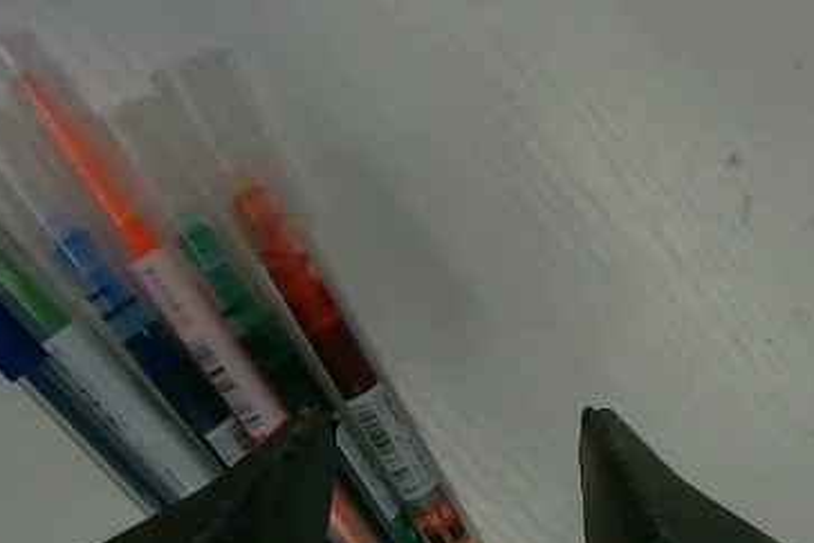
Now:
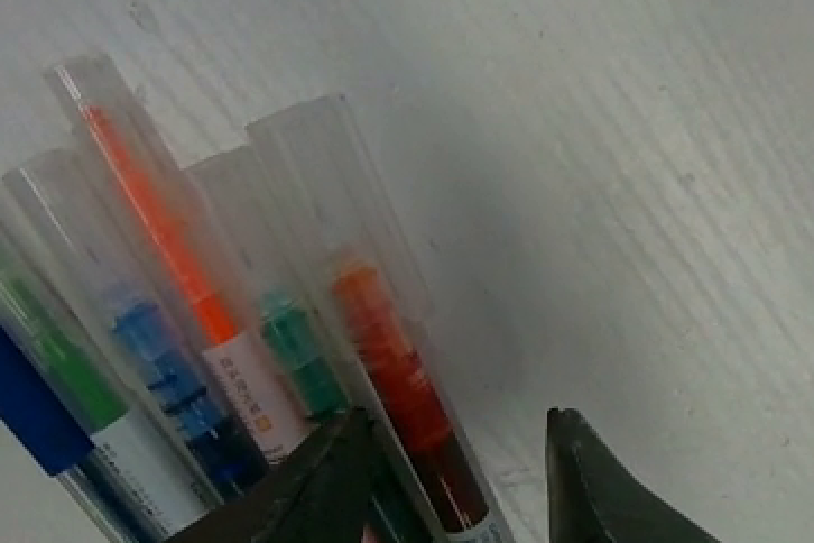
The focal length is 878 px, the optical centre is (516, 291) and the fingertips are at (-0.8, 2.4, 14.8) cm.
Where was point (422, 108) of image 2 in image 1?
[291, 54]
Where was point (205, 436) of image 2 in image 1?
[138, 335]
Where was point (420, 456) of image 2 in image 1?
[315, 336]
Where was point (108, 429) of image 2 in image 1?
[57, 336]
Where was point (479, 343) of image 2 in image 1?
[357, 242]
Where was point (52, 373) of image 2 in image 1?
[6, 294]
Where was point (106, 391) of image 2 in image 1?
[52, 307]
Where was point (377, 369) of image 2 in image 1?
[274, 266]
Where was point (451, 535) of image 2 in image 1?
[349, 402]
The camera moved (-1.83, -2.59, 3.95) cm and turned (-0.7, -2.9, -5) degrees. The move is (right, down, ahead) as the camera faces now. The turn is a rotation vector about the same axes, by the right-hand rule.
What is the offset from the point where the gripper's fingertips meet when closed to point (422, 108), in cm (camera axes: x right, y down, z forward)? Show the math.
Match in image 1: (291, 54)
Lens distortion: small
With the camera's turn undone = (291, 54) rotated by (0.7, 2.9, 5) degrees = (359, 28)
Disparity in y = 28 - 108 = -80 px
Pixels from centre = 28 - 291 = -263 px
Depth = (focal length · move down - pixels from centre · move ahead) / disparity = (878 · (-2.59) - (-263) · 3.95) / (-80) = (-2274.02 - (-1038.85)) / (-80) = -1235.17 / (-80) = 15.4 cm
Right of the camera = (x - centre x) · depth / focal length = (422 - 516) · 15.4 / 878 = -1.6 cm
Down from the camera = (y - centre y) · depth / focal length = (108 - 291) · 15.4 / 878 = -3.2 cm
Offset = (right, down, depth) - fingertips = (-1.6, -3.2, 15.4) - (-0.8, 2.4, 14.8) = (-0.8, -5.6, 0.6) cm
Would the fingertips close on that exact spot? no
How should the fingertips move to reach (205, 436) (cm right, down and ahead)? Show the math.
Match in image 1: (138, 335)
Lens distortion: small
With the camera's turn undone = (138, 335) rotated by (0.7, 2.9, 5) degrees = (188, 293)
Disparity in y = 293 - 436 = -143 px
Pixels from centre = 293 - 291 = 2 px
Depth = (focal length · move down - pixels from centre · move ahead) / disparity = (878 · (-2.59) - 2 · 3.95) / (-143) = (-2274.02 - 7.9) / (-143) = -2281.92 / (-143) = 16.0 cm
Right of the camera = (x - centre x) · depth / focal length = (205 - 516) · 16.0 / 878 = -5.7 cm
Down from the camera = (y - centre y) · depth / focal length = (436 - 291) · 16.0 / 878 = 2.6 cm
Offset = (right, down, depth) - fingertips = (-5.7, 2.6, 16.0) - (-0.8, 2.4, 14.8) = (-4.9, 0.2, 1.2) cm
Would the fingertips close on that exact spot? maybe
